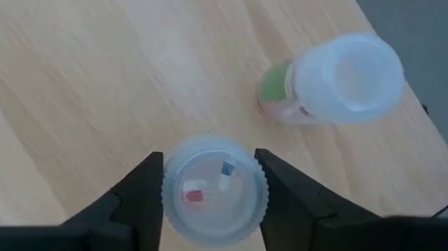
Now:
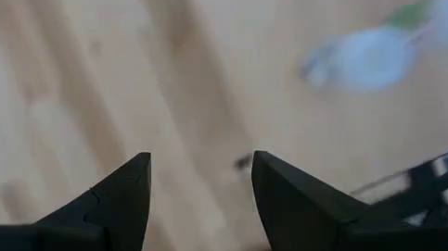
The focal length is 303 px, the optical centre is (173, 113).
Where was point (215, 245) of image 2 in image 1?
out of view
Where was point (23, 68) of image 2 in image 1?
out of view
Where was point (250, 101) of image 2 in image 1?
hidden
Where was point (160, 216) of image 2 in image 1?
out of view
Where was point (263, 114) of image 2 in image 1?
hidden
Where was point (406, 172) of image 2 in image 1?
hidden
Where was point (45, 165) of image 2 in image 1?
out of view
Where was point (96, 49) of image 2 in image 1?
out of view
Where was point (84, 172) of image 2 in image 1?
out of view
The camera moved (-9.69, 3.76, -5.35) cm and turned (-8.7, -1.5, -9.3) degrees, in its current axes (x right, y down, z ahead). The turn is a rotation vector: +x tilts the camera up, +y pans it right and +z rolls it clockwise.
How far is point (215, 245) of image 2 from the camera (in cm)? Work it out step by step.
Same point in image 1: out of view, so can't triangulate
Estimated depth: about 38.4 cm
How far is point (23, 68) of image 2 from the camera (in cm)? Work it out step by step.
Same point in image 1: out of view, so can't triangulate
Estimated depth: about 35.3 cm
